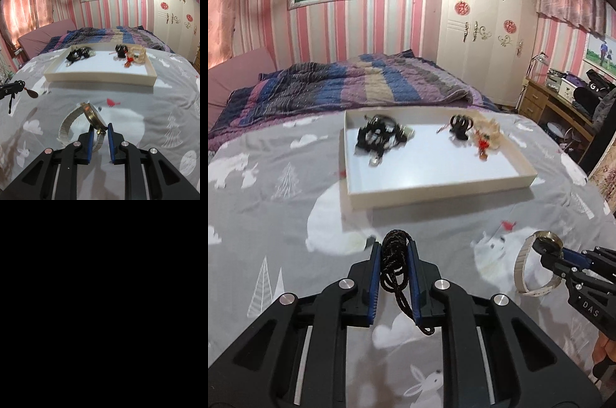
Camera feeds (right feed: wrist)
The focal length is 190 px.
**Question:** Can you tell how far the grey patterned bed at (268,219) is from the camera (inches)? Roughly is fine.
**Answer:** 8 in

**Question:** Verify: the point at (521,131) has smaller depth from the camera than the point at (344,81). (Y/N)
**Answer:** Y

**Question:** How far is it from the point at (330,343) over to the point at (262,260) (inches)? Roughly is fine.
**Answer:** 8 in

